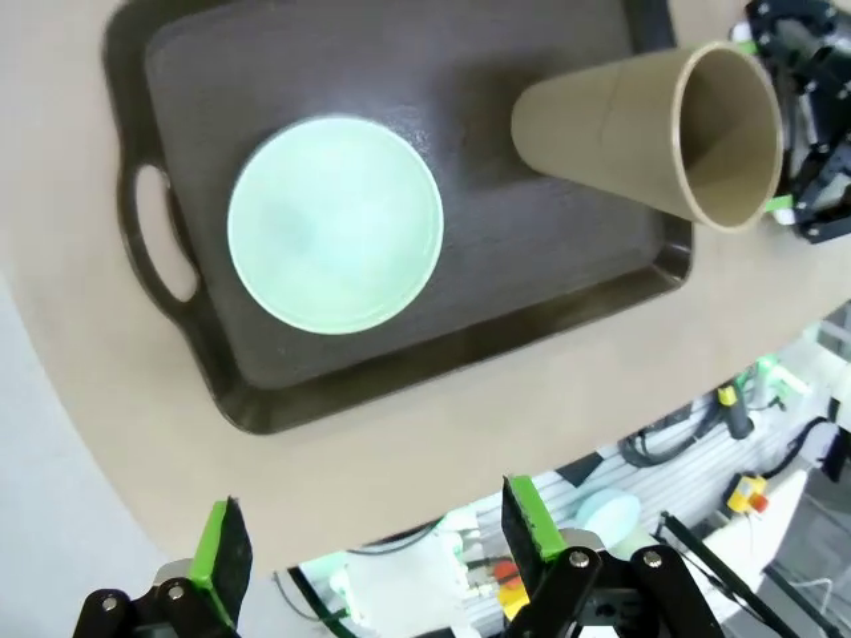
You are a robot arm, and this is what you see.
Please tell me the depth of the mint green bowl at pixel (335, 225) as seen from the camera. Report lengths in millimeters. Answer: 275
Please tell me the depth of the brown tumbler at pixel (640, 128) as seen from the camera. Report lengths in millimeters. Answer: 176
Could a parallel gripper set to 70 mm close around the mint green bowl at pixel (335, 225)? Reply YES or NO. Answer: NO.
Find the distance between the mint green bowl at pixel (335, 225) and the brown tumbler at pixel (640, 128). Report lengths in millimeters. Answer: 174
